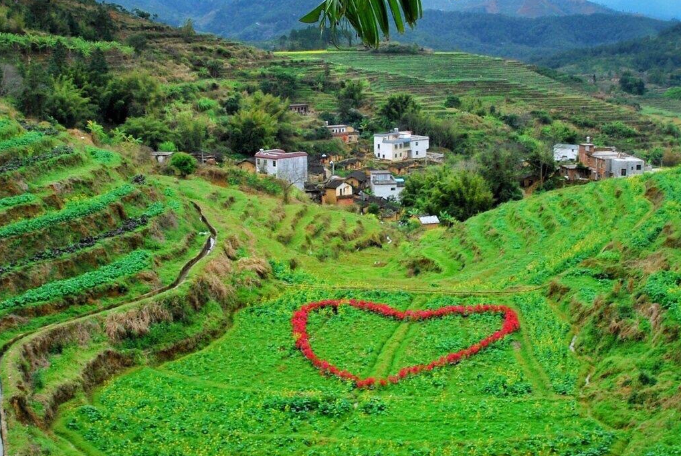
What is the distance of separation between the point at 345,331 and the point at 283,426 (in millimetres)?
7721

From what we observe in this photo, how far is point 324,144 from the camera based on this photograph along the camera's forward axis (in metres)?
65.8

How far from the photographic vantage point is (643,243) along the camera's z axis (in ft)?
86.0

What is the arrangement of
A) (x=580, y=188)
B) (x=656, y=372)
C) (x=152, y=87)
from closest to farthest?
(x=656, y=372), (x=580, y=188), (x=152, y=87)

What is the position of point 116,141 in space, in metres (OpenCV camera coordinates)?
(-13.18, -5.14, 45.67)

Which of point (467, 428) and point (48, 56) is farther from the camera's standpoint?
point (48, 56)

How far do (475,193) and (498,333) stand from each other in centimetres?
2562

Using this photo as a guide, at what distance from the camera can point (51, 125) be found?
37.7 meters

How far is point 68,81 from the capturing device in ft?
174

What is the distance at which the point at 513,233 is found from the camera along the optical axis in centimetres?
3658

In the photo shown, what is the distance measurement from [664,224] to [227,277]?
15.2 m

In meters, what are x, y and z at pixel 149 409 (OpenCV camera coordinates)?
(-4.37, 4.13, 18.12)

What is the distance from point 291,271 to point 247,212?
809cm

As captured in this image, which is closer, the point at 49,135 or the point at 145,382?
the point at 145,382

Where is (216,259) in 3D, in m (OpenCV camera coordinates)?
(-4.39, 1.10, 27.72)

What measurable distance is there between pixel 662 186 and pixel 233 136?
1339 inches

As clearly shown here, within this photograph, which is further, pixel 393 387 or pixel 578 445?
pixel 393 387

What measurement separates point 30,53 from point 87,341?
160 ft

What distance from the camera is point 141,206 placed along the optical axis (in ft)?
97.7

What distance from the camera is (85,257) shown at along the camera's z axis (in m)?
24.1

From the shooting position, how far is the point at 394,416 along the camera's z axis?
58.1 ft

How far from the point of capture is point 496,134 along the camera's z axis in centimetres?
7457

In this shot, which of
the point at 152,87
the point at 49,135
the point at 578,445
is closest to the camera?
the point at 578,445
